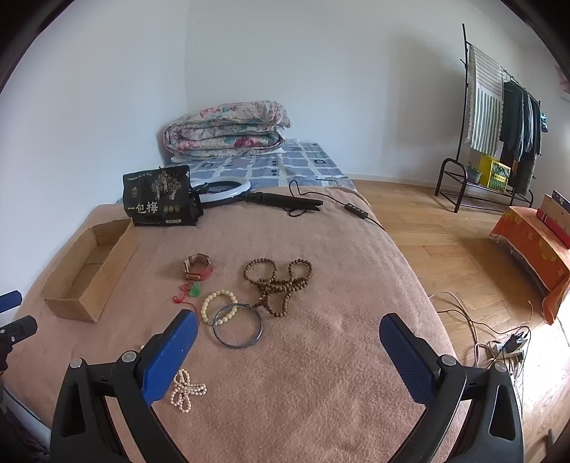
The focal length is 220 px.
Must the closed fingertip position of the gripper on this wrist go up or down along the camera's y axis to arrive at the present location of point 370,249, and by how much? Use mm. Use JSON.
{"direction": "up", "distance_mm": 32}

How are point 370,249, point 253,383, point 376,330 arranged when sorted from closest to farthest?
point 253,383 → point 376,330 → point 370,249

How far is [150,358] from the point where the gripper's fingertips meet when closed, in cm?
8.4

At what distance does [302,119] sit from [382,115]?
0.662 m

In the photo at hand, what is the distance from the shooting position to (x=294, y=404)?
7.86 inches

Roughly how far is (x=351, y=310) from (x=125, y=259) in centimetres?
45.2

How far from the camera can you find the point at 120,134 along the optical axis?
692mm

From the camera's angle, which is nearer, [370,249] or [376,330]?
[376,330]

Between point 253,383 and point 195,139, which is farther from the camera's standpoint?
point 195,139

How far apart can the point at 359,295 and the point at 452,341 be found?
564mm

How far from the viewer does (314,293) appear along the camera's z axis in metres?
0.336

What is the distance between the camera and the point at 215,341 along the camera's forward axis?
10.48 inches

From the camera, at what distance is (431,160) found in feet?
5.276

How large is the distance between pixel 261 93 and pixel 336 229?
1.419 metres

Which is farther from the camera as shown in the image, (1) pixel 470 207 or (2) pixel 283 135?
(1) pixel 470 207

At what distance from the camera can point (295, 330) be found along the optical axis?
0.284m

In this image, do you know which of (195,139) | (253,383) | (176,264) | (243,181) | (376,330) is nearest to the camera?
(253,383)

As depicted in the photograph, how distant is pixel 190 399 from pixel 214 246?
30.4cm

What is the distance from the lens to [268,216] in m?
0.542

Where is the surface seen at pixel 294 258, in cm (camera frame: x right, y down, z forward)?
(1.6, 2.1, 40.4)

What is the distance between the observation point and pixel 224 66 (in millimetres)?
1174

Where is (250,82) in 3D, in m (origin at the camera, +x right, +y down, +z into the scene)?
(-0.265, -1.225, 1.270)

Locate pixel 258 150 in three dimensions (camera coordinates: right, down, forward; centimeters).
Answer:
(-15.8, -55.5, 116.9)

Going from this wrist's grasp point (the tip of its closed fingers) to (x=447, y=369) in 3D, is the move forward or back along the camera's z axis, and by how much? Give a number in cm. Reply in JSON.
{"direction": "back", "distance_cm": 7.5}

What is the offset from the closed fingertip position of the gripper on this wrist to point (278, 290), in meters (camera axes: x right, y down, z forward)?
(-0.013, 0.028, 0.195)

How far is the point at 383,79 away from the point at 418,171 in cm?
90.3

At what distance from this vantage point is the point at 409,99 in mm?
1306
